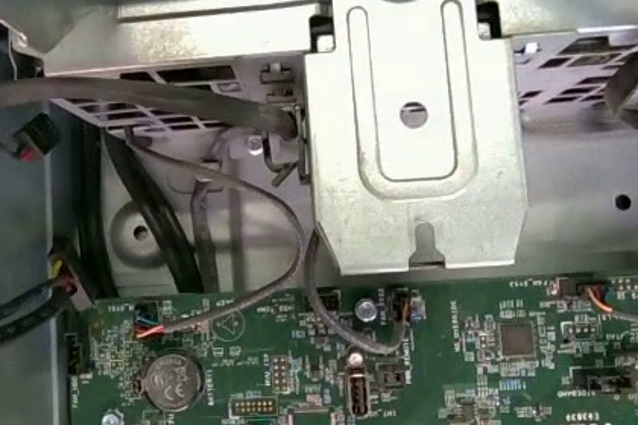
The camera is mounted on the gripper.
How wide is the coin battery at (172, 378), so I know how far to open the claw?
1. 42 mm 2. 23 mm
2. 23 mm

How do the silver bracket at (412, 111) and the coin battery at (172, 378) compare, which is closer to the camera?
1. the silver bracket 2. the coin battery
1. the silver bracket

